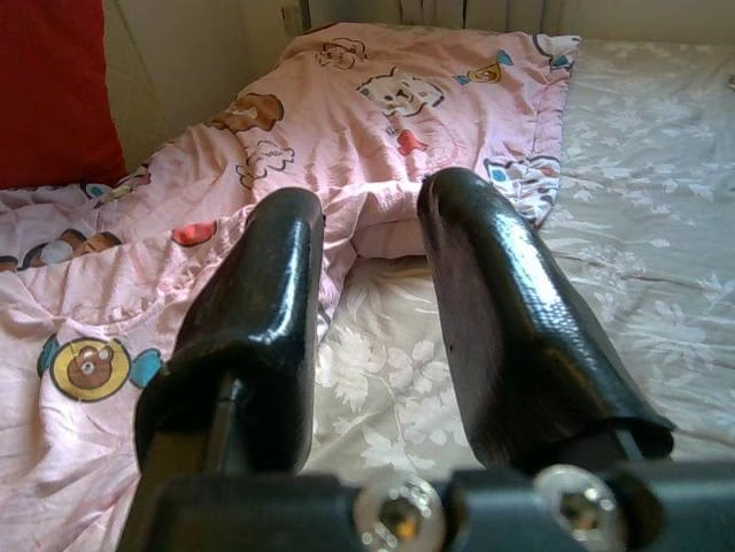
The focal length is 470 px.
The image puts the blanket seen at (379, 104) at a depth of 924 mm.
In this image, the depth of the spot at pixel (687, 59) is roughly 1052 mm.
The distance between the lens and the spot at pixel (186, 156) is 811 mm.
